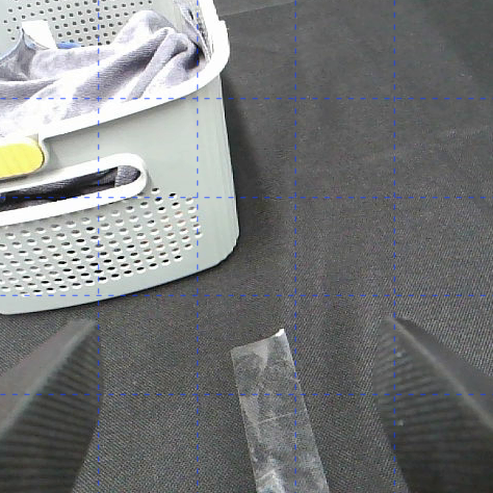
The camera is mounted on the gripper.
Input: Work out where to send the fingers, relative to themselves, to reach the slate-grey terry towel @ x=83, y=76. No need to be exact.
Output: Left: 13 centimeters / up: 3 centimeters / forward: 36 centimeters
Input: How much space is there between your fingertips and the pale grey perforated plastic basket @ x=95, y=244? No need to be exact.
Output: About 26 centimeters
